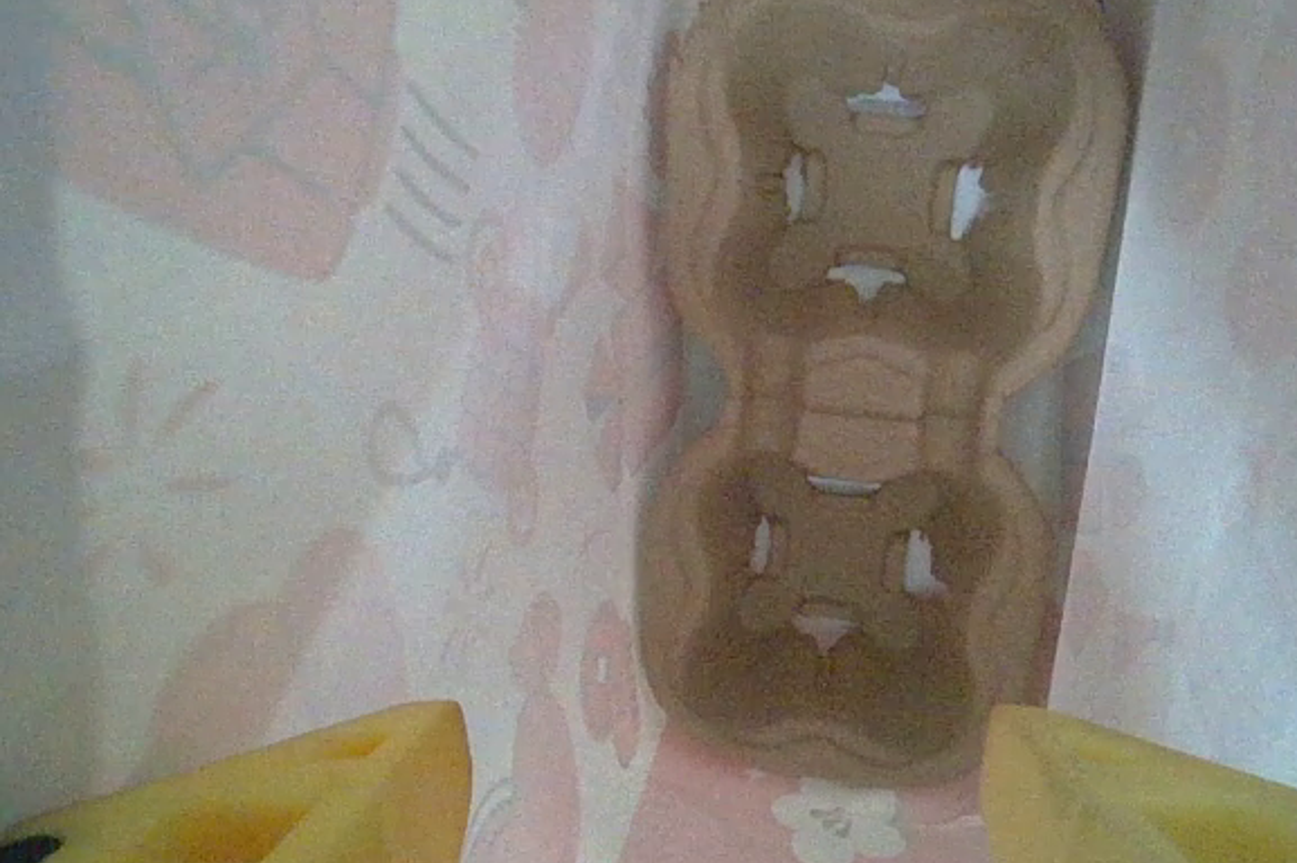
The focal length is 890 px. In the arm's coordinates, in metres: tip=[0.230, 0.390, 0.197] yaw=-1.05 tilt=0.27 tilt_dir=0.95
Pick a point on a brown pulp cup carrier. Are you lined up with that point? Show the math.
Brown pulp cup carrier: at (866, 410)
Going straight down, the gripper lands at: (786, 443)
Gap right in the picture ≈ 0.020 m
Gap up in the picture ≈ 0.009 m
Picture right, in the arm's axes = (cos(yaw), sin(yaw)) = (cos(-1.05), sin(-1.05)) = (0.498, -0.867)
Picture up, in the arm's axes = (-sin(yaw), cos(yaw)) = (0.867, 0.498)
Move = gap right * picture right + gap up * picture up = 0.020 * (0.498, -0.867) + 0.009 * (0.867, 0.498) = (0.018, -0.013) m
Target = tip + move = (0.230, 0.390) + (0.018, -0.013) = (0.248, 0.377) m
Length of the move = sqrt(0.018^2 + (-0.013)^2) = 0.022 m
Lined up (within 0.02 m)? 0.022 >= 0.02, so no
